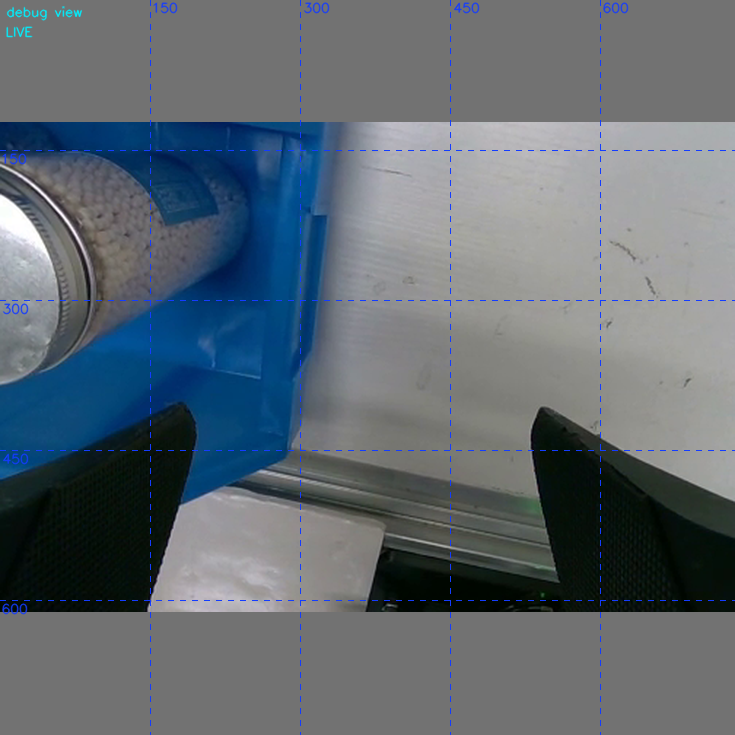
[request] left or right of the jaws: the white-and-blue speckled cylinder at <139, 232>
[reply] Left.
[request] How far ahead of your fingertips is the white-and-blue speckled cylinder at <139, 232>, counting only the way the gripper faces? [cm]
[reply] 5.9 cm.
